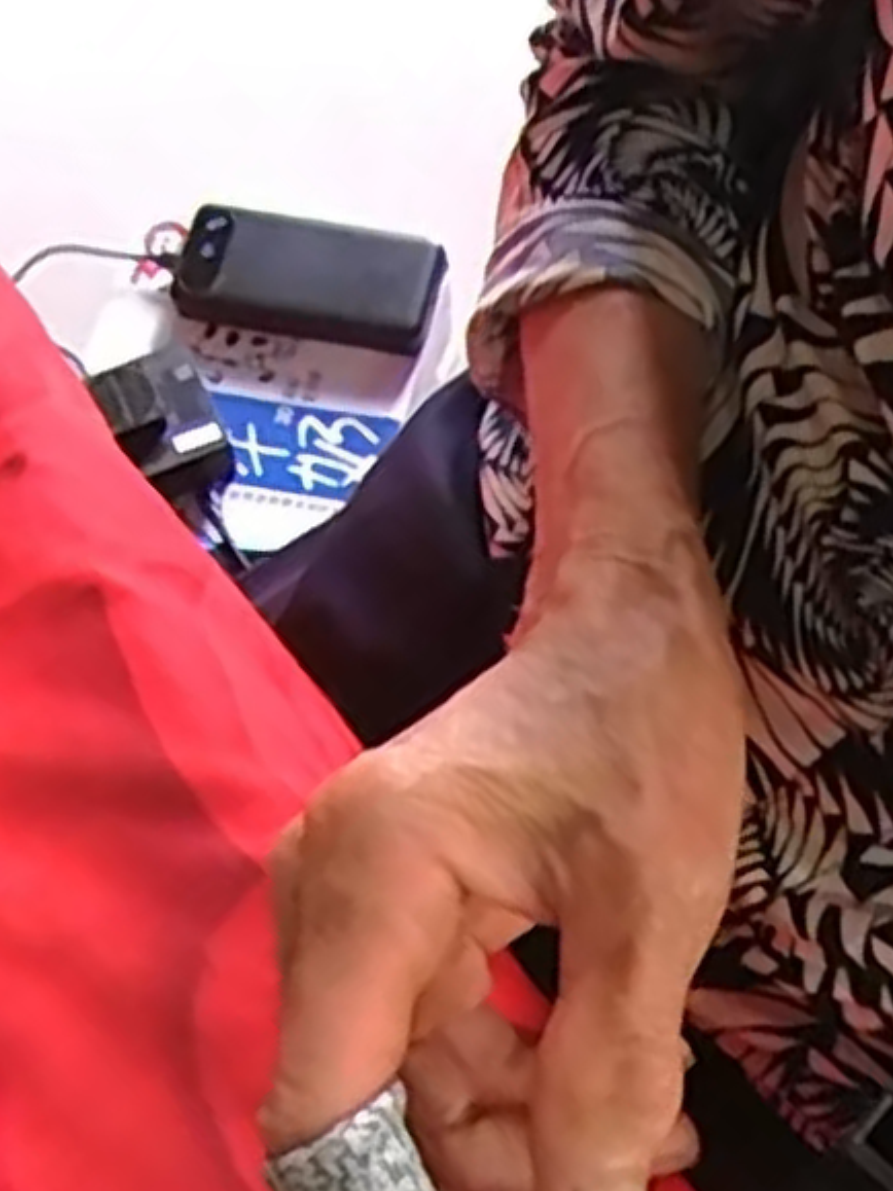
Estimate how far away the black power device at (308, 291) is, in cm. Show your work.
Edges: (174, 259), (436, 302)
True size ≈ 16.1 cm
Size in the image = √((436 - 174)² + (302 - 259)²) = 266 px
Focal length ≈ 1380 px
Distance from the camera = focal length · true size / size in the image = 1380 · 16.1 / 266 = 83.5 cm
